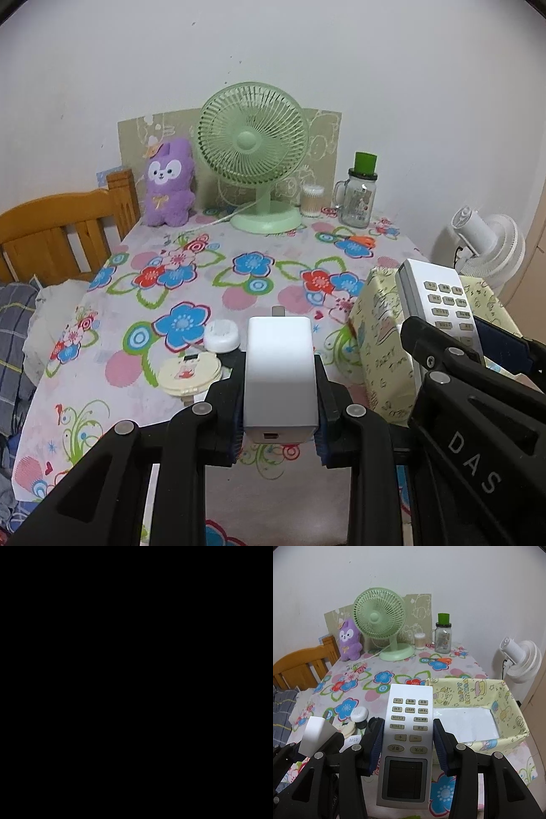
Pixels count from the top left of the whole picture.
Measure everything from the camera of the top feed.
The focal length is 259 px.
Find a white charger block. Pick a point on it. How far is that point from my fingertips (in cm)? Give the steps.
Where the fingertips would meet: at (275, 360), depth ≈ 13.1 cm
White charger block: at (279, 378), depth ≈ 8.6 cm
Ahead = object depth - fingertip depth = 8.6 - 13.1 = -4.5 cm
Right of the fingertips ≈ 0.2 cm
Down from the fingertips ≈ -0.5 cm
Straight-line distance = sqrt(ahead^2 + right^2 + down^2) = sqrt((-4.5)^2 + 0.2^2 + (-0.5)^2) = 4.5 cm
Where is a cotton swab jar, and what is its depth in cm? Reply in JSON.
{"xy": [312, 201], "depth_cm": 62.3}
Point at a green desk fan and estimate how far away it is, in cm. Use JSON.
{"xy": [254, 156], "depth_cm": 41.6}
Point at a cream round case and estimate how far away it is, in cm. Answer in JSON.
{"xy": [189, 373], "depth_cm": 25.3}
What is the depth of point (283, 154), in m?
0.420
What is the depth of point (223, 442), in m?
0.066
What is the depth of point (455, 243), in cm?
82.2
